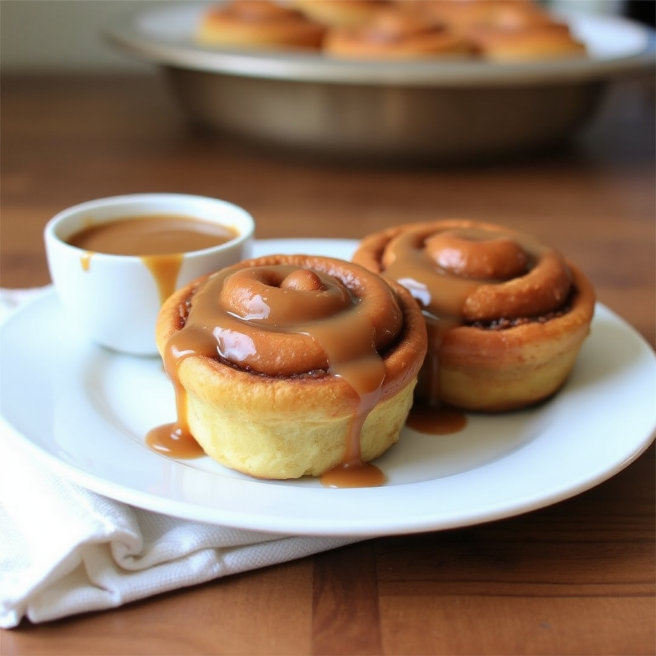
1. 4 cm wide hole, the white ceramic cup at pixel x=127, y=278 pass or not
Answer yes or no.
No.
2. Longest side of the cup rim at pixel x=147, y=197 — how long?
Approx. 7.4 cm.
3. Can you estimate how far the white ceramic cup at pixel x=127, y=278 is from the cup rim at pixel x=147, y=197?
Approx. 5.9 cm.
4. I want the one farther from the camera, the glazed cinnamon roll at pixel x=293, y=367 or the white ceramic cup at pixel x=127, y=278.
The white ceramic cup.
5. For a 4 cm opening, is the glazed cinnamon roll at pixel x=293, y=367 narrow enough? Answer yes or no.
No.
